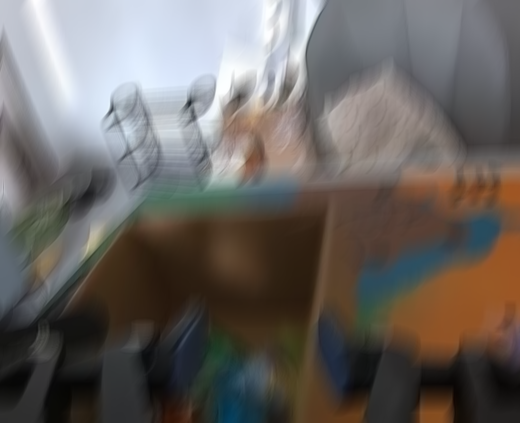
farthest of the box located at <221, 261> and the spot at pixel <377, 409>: the box located at <221, 261>
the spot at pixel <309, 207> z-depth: 282 millimetres
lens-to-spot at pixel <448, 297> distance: 314 millimetres
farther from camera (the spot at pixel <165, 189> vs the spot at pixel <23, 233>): the spot at pixel <23, 233>
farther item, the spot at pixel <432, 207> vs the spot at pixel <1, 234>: the spot at pixel <1, 234>
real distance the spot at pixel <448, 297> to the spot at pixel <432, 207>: 129 millimetres
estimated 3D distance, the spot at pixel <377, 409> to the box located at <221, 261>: 256 millimetres
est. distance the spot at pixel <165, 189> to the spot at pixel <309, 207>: 354 millimetres
